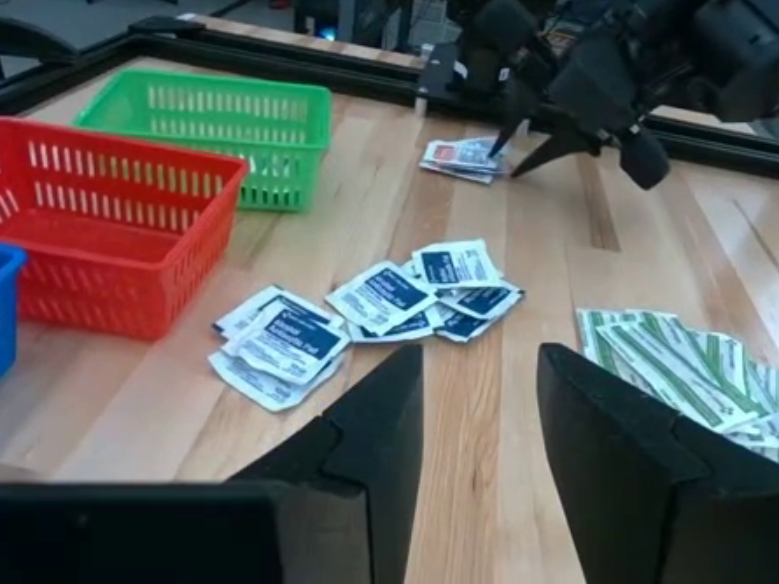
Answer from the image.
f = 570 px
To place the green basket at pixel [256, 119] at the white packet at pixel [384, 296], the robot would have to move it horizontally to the right in the image.
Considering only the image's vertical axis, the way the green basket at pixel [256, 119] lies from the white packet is up.
